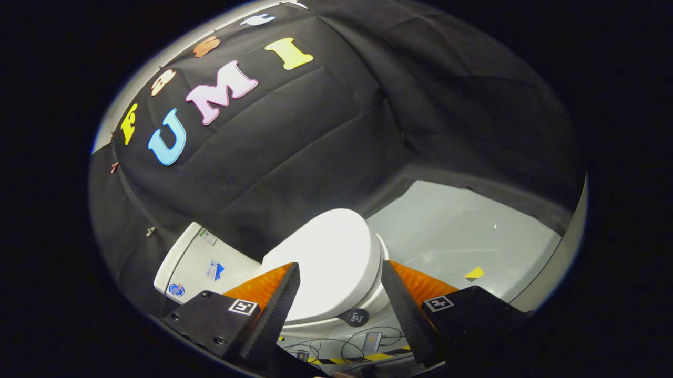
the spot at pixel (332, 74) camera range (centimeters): 62.3
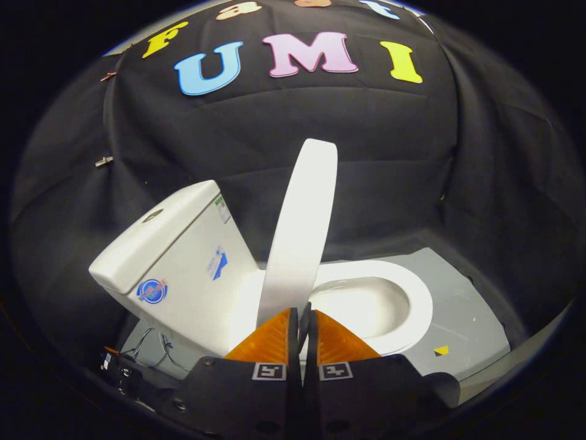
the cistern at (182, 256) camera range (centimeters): 29.3
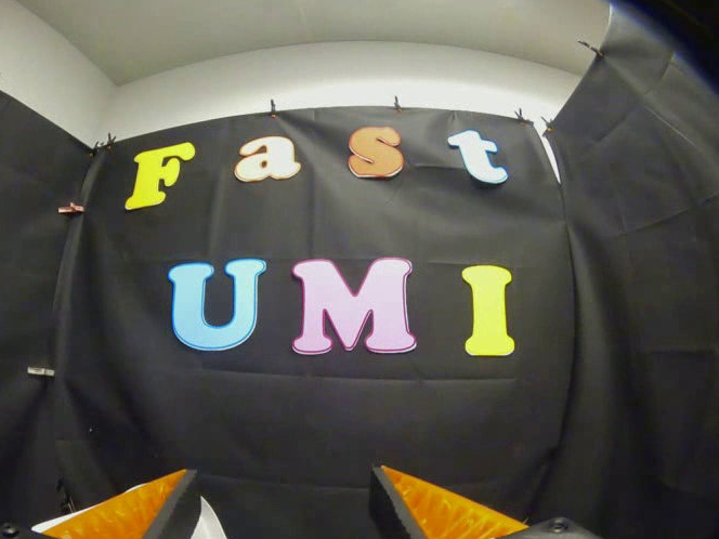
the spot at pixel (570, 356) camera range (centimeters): 94.7
